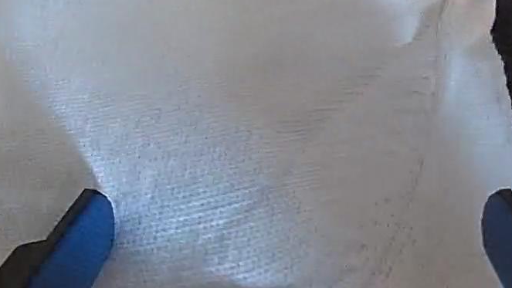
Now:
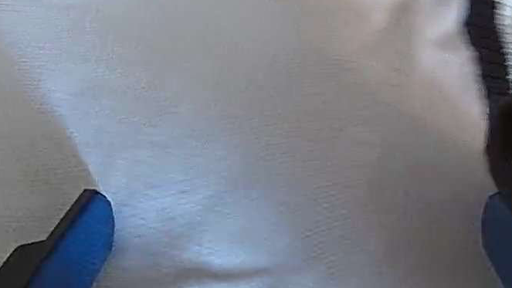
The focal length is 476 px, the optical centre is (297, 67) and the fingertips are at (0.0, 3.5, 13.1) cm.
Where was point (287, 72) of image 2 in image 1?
[312, 78]
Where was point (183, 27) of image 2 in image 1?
[205, 27]
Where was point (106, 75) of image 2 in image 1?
[123, 74]
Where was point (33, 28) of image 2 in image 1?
[49, 24]
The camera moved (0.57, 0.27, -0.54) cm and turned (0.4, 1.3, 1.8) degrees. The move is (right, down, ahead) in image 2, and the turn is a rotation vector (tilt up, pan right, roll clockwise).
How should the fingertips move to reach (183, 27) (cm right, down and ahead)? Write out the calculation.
Match in image 1: (205, 27)
Lens distortion: too large to triangulate
Estimated depth: about 15.1 cm
Right of the camera = (x - centre x) * depth / focal length = (183 - 297) * 15.1 / 476 = -3.6 cm
Down from the camera = (y - centre y) * depth / focal length = (27 - 67) * 15.1 / 476 = -1.3 cm
From the fingertips = (right, down, depth) - fingertips = (-3.6, -1.3, 15.1) - (0.0, 3.5, 13.1) = (-3.6, -4.8, 2.0) cm
Is that point where the fingertips would close? no
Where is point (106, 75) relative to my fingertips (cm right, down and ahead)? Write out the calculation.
Match in image 1: (123, 74)
Lens distortion: too large to triangulate
Estimated depth: about 13.7 cm
Right of the camera: about -5.8 cm
Down from the camera: about 0.2 cm
From the fingertips = (right, down, depth) - fingertips = (-5.8, 0.2, 13.7) - (0.0, 3.5, 13.1) = (-5.8, -3.3, 0.6) cm
Is that point where the fingertips would close? no
